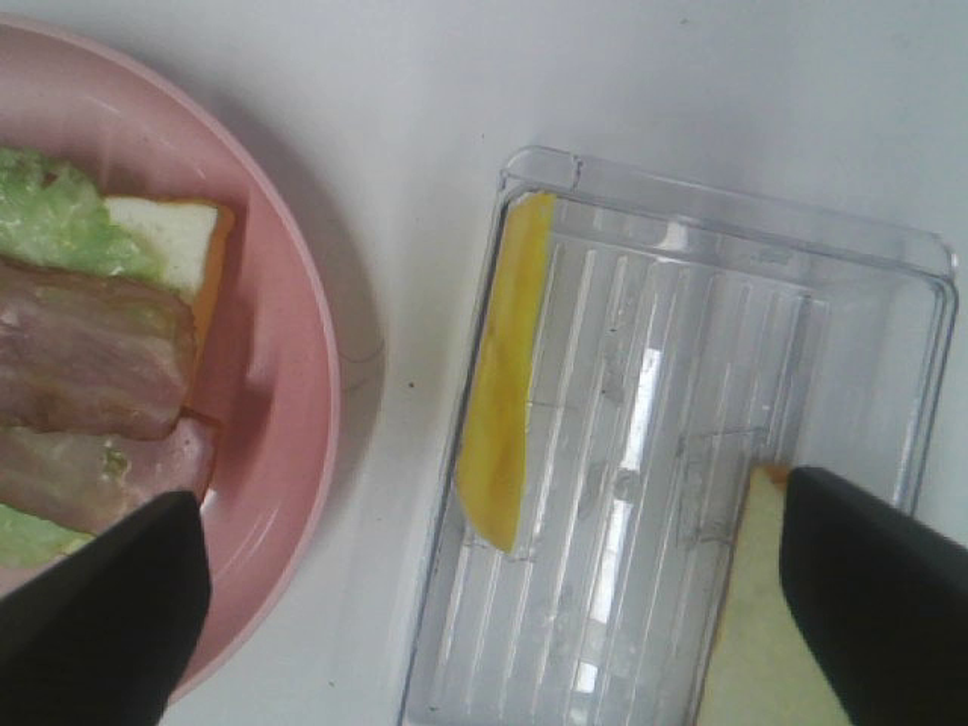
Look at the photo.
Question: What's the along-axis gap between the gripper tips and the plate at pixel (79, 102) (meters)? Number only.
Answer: 0.139

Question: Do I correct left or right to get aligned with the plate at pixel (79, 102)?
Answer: left

